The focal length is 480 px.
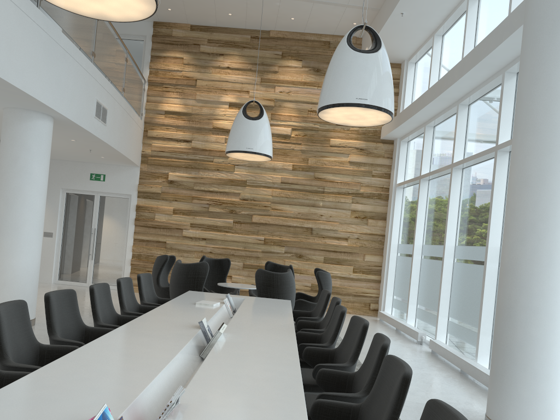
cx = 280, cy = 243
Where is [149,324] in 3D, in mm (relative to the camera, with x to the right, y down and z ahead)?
(-1160, 717, 4297)

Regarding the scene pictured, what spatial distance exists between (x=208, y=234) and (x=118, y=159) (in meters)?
2.70

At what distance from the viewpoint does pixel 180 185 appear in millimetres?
11954

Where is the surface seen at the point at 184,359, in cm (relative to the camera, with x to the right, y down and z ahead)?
(-68, 82, 344)

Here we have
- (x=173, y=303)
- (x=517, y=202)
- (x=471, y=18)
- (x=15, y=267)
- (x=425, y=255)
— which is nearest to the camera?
(x=517, y=202)

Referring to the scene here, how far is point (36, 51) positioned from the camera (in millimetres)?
6066

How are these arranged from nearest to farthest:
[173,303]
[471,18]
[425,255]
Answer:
[173,303], [471,18], [425,255]

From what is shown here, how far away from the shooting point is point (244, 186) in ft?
38.9

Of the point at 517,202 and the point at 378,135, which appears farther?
the point at 378,135

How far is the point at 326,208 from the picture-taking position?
1180 centimetres

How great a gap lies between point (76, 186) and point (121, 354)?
393 inches

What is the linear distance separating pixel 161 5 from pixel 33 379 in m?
10.6

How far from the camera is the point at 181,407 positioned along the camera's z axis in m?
2.34

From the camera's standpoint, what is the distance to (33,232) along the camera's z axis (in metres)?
6.98

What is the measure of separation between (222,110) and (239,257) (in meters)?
3.61

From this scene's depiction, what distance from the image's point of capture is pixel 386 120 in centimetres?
557

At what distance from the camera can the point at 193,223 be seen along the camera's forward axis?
11.9m

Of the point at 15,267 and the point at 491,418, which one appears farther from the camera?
the point at 15,267

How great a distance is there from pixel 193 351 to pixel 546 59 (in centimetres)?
400

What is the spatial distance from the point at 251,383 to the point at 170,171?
981 centimetres

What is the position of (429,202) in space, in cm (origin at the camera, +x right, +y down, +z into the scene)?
(299, -82, 971)

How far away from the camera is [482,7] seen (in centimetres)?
811

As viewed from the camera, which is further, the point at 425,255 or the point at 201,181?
the point at 201,181
